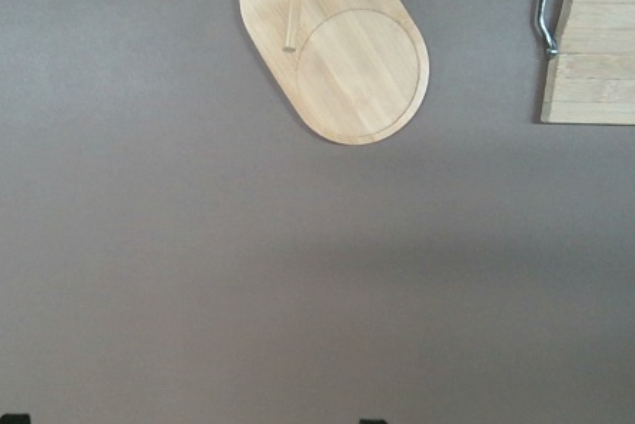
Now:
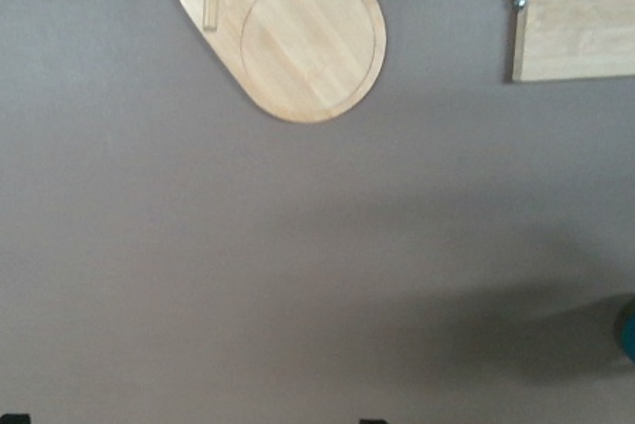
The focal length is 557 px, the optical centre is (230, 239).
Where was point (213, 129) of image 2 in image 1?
[263, 144]
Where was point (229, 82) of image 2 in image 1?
[281, 102]
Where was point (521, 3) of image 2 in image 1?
[553, 52]
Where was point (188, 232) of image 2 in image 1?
[229, 239]
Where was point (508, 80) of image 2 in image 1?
[536, 121]
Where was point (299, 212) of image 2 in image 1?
[335, 228]
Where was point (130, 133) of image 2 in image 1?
[185, 142]
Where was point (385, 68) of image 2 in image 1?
[426, 100]
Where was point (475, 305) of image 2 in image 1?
[492, 328]
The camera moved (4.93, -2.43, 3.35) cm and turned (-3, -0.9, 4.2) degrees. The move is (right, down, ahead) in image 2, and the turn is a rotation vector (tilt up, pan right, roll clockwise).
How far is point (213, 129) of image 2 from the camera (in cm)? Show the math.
In image 1: (263, 144)
Lens distortion: small
Without the rotation = (263, 144) rotated by (3, 0.9, -4.2) degrees = (264, 111)
Parallax in x = 264 - 213 = 51 px
Pixels from centre = 264 - 230 = 34 px
Depth = (focal length × move right - pixels from centre × move ahead) / parallax = (557 × 4.93 - 34 × 3.35) / 51 = (2746.01 - 113.9) / 51 = 2632.11 / 51 = 51.6 cm
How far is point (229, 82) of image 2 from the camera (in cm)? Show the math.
In image 1: (281, 102)
Lens distortion: small
Without the rotation = (281, 102) rotated by (3, 0.9, -4.2) degrees = (279, 67)
Parallax in x = 279 - 229 = 50 px
Pixels from centre = 279 - 230 = 49 px
Depth = (focal length × move right - pixels from centre × move ahead) / parallax = (557 × 4.93 - 49 × 3.35) / 50 = (2746.01 - 164.15) / 50 = 2581.86 / 50 = 51.6 cm
